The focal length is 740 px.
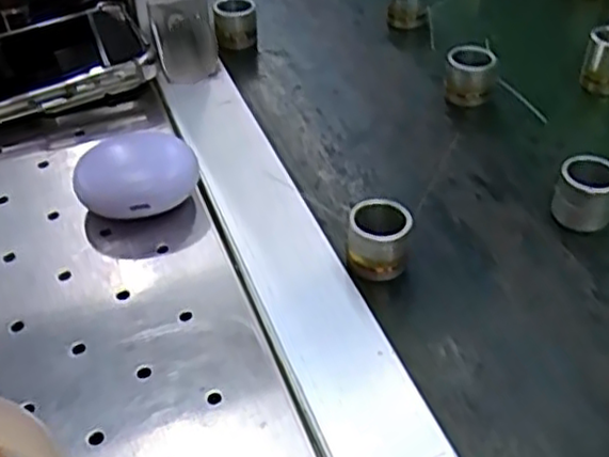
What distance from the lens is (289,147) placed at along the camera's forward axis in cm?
36.0

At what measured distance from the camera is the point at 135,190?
1.015 ft

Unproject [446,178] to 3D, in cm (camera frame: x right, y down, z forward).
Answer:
(6.6, -2.3, 34.1)

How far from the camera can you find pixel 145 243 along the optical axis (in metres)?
0.314

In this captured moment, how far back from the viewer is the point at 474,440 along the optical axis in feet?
0.792

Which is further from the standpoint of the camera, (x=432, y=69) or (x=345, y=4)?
(x=345, y=4)

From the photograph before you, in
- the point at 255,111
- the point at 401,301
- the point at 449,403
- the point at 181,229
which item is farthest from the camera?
the point at 255,111

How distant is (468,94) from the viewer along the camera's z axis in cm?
38.4

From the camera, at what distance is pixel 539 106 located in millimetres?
385

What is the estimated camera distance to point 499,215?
32.3cm

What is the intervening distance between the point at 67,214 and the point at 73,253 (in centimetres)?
2.5

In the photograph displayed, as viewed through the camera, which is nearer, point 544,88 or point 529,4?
point 544,88

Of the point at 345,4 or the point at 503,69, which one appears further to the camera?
the point at 345,4

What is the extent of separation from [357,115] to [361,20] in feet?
0.340

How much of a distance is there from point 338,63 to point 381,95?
1.57 inches

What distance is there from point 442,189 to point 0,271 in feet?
0.631

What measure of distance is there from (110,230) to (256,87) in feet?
0.432

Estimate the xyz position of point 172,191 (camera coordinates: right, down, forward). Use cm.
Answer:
(-5.6, -1.6, 31.5)

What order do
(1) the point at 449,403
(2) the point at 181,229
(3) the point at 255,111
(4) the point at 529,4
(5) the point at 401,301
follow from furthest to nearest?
(4) the point at 529,4 → (3) the point at 255,111 → (2) the point at 181,229 → (5) the point at 401,301 → (1) the point at 449,403

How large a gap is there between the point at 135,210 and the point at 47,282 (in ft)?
0.149

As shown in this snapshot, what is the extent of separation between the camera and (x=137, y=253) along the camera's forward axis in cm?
31.1

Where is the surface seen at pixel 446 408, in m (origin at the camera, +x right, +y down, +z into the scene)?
(0.048, 0.061, 0.250)

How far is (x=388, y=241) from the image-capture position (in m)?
0.286
